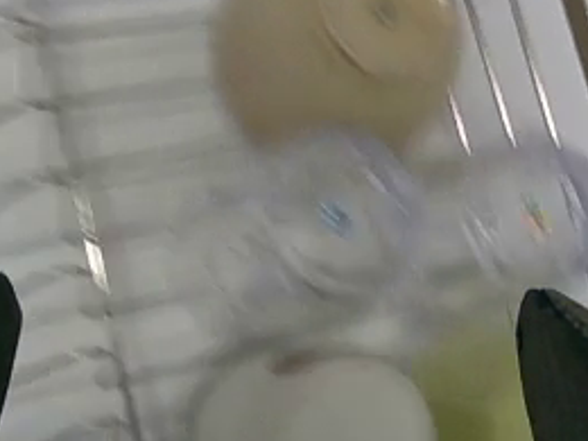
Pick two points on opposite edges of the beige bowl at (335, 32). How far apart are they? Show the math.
Real size ~ 10.7 cm
Opposite edges: (213, 30), (457, 38)
Size in the image = sqrt((457 - 213)**2 + (38 - 30)**2) = 244 px
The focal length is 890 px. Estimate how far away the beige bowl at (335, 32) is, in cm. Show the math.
Depth = focal length * real size / size in the image = 890 * 10.7 / 244 = 39.0 cm
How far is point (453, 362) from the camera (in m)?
0.364
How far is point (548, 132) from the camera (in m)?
0.493
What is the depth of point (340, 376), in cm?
30.6
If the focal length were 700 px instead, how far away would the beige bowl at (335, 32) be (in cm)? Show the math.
Depth = focal length * real size / size in the image = 700 * 10.7 / 244 = 30.7 cm
